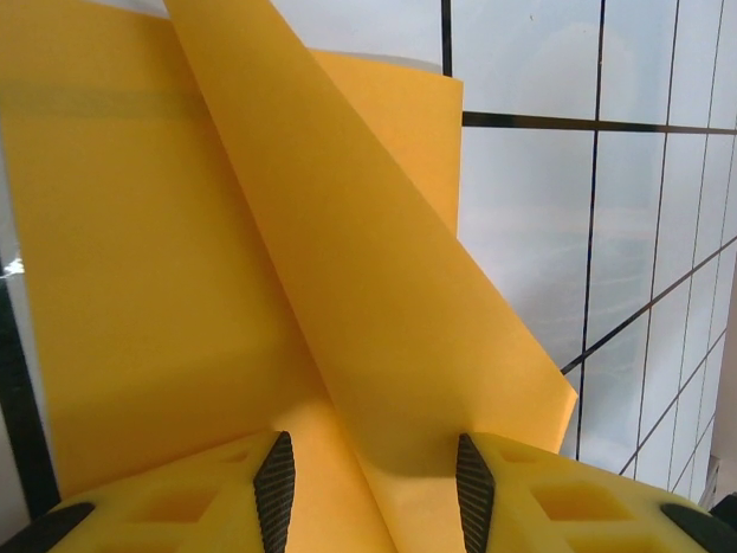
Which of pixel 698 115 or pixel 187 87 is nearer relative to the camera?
pixel 187 87

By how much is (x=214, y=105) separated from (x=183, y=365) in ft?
0.142

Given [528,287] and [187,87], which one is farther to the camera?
[528,287]

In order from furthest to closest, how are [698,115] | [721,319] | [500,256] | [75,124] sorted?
[721,319]
[698,115]
[500,256]
[75,124]

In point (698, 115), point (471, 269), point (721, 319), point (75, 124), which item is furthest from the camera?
point (721, 319)

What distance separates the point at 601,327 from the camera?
0.224m

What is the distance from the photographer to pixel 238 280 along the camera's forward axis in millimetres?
85

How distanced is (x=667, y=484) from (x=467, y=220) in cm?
38.7

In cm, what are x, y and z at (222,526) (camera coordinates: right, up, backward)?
(-1.8, -3.1, -5.8)

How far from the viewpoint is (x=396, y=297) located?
0.301ft

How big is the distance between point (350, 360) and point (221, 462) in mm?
31

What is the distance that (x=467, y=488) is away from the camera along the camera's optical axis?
8.4 centimetres

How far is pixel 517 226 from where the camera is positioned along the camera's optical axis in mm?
154

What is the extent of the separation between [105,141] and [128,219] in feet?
0.038

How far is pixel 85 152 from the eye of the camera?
66mm

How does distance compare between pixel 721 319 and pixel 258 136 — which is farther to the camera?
pixel 721 319

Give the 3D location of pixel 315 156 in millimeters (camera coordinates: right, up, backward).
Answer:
(-9, 20, -80)

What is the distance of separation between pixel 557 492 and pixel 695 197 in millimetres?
331

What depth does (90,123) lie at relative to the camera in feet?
0.215

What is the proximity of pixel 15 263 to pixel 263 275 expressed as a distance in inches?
1.50

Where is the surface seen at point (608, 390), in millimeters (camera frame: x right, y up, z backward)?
(126, -60, -243)

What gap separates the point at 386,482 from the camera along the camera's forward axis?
4.18 inches

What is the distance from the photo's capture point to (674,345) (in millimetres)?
337
